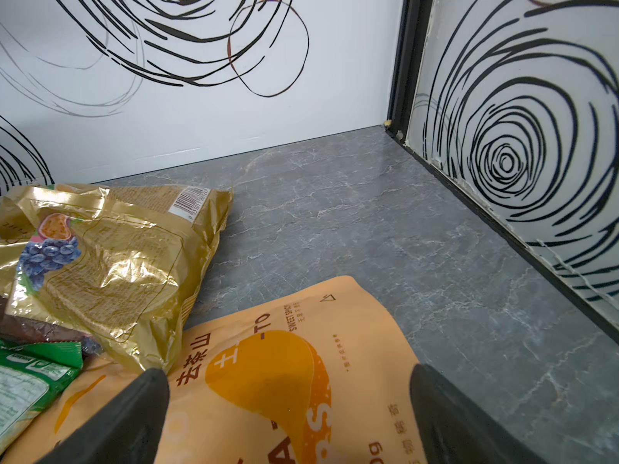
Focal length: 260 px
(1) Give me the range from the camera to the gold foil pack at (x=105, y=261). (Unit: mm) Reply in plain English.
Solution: From where the picture was taken, the gold foil pack at (x=105, y=261) is about 195 mm away.
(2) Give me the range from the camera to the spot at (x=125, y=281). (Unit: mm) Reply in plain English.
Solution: From where the picture was taken, the spot at (x=125, y=281) is about 190 mm away.
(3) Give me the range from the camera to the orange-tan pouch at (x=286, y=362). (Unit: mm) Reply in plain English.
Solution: From where the picture was taken, the orange-tan pouch at (x=286, y=362) is about 150 mm away.
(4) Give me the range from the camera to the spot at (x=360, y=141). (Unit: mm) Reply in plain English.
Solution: From where the picture was taken, the spot at (x=360, y=141) is about 418 mm away.
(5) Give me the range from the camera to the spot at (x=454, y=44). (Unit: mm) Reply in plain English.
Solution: From where the picture was taken, the spot at (x=454, y=44) is about 357 mm away.
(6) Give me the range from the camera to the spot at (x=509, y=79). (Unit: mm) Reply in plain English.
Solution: From where the picture was taken, the spot at (x=509, y=79) is about 295 mm away.
